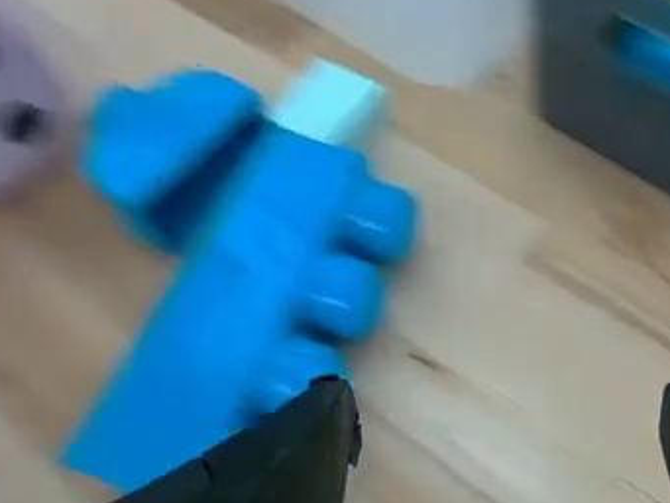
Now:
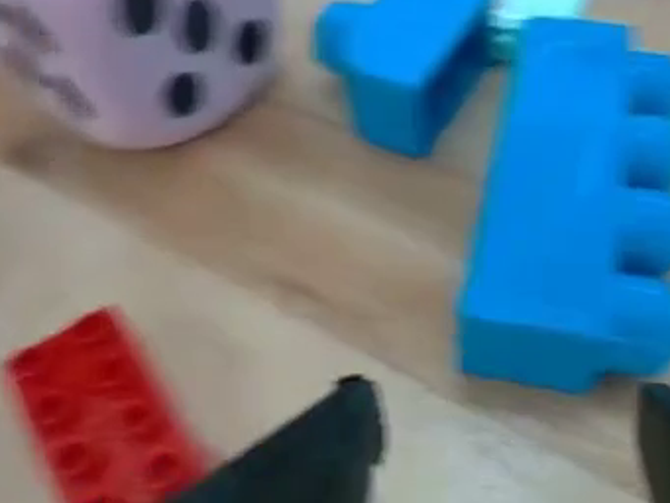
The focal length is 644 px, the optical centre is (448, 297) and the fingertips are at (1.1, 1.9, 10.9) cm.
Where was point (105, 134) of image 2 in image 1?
out of view
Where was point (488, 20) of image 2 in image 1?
[267, 117]
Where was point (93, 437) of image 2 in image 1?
out of view
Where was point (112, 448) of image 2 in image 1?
out of view
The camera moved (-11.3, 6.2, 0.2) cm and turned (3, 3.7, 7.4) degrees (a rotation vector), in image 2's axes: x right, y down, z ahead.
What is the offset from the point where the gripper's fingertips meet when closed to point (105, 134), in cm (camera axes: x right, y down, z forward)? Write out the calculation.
Same point in image 1: out of view, so can't triangulate
Depth by eye ≈ 22.6 cm
Right of the camera ≈ -12.2 cm
Down from the camera ≈ -5.8 cm
From the fingertips = (right, down, depth) - fingertips = (-12.2, -5.8, 22.6) - (1.1, 1.9, 10.9) = (-13.3, -7.7, 11.7) cm
Between the fingers? no
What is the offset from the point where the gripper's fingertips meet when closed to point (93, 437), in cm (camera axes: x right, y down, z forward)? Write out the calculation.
Same point in image 1: out of view, so can't triangulate
Depth by eye ≈ 15.6 cm
Right of the camera = (x - centre x) · depth / focal length = (93 - 448) · 15.6 / 644 = -8.6 cm
Down from the camera = (y - centre y) · depth / focal length = (437 - 297) · 15.6 / 644 = 3.4 cm
From the fingertips = (right, down, depth) - fingertips = (-8.6, 3.4, 15.6) - (1.1, 1.9, 10.9) = (-9.7, 1.5, 4.7) cm
Between the fingers? no
